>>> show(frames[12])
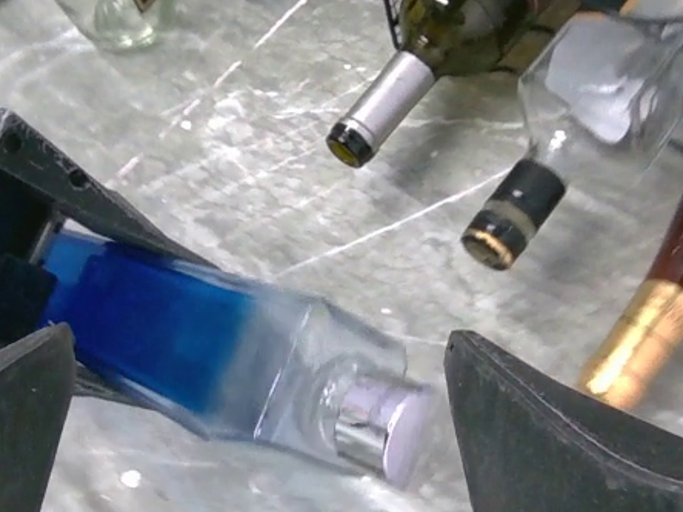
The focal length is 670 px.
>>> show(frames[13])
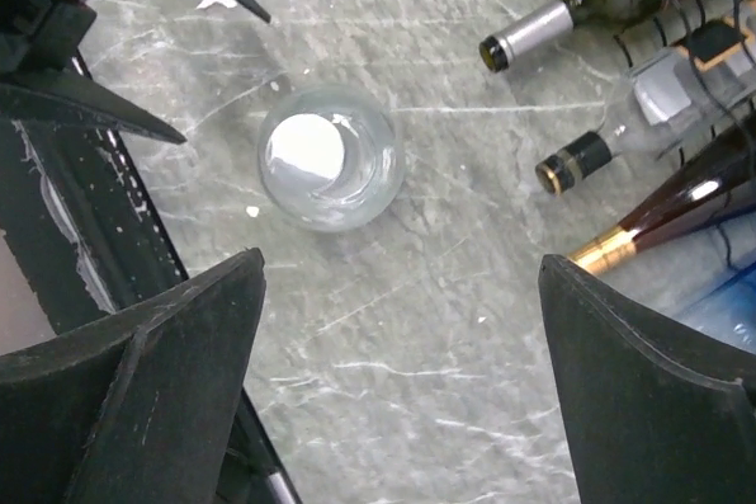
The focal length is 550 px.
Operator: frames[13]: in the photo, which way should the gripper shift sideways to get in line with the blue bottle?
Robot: Right
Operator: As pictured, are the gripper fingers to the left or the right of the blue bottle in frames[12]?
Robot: Right
